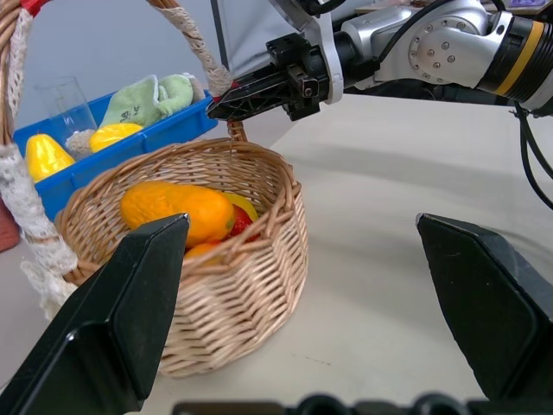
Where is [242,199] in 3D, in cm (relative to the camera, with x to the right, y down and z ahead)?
(-3.5, -1.0, 36.1)

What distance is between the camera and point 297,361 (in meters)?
0.253

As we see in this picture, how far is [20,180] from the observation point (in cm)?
16.5

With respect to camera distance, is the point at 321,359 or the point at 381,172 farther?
the point at 381,172

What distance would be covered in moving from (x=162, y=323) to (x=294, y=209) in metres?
0.168

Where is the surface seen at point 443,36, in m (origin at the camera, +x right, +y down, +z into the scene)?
(0.124, -0.127, 0.248)

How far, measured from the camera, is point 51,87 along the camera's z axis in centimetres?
53.2

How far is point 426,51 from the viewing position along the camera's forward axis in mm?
259

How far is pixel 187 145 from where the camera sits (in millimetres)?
348

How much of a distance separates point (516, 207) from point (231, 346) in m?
0.327

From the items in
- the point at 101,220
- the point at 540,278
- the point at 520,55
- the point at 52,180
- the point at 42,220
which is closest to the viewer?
the point at 540,278

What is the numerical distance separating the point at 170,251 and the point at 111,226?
0.858ft

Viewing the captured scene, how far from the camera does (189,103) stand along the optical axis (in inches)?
23.53

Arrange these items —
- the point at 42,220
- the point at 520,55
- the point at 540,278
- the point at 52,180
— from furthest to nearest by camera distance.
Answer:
the point at 52,180
the point at 520,55
the point at 42,220
the point at 540,278

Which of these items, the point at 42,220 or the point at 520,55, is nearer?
the point at 42,220

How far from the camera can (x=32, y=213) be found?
0.173 meters

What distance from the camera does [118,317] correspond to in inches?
2.35

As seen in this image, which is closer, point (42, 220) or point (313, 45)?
point (42, 220)

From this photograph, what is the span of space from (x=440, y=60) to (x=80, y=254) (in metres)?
0.317

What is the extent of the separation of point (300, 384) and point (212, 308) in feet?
0.285

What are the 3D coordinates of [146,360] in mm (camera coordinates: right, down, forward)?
(-26, 31, 70)

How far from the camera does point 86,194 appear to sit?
28.3 centimetres

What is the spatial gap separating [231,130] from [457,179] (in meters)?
0.284
